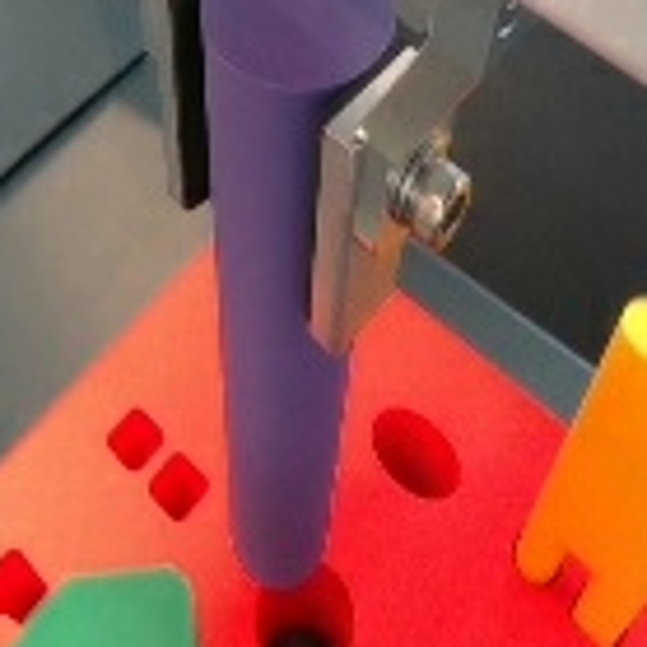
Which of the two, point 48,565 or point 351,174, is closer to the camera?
point 351,174

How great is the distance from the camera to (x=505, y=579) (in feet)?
0.884

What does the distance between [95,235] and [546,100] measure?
0.241m

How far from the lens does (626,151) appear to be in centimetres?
33.4

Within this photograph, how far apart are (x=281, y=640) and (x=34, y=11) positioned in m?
0.328

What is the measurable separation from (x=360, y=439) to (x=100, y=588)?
155 millimetres

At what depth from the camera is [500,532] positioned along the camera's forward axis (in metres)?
0.278

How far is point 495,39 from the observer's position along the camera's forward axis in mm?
105

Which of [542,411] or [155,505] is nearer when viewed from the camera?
[155,505]

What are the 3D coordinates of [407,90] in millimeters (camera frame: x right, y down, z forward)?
(12, -26, 113)

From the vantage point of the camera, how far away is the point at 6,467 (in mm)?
276

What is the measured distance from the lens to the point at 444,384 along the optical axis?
309 mm

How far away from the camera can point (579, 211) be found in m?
0.357

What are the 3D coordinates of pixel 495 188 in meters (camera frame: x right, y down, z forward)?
(0.085, -0.050, 0.377)

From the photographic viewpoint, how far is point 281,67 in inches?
4.65

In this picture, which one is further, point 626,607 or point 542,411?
point 542,411

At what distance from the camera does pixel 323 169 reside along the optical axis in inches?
4.60

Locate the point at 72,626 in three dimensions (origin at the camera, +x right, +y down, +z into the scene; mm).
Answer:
(-53, 48, 147)

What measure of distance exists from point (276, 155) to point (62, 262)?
0.995ft

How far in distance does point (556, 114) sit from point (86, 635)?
0.916 ft

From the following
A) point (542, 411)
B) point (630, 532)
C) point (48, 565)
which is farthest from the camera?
point (542, 411)

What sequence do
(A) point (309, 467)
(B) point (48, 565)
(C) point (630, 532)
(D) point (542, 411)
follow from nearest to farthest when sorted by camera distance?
(A) point (309, 467) → (C) point (630, 532) → (B) point (48, 565) → (D) point (542, 411)

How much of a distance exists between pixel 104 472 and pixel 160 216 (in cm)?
16.6
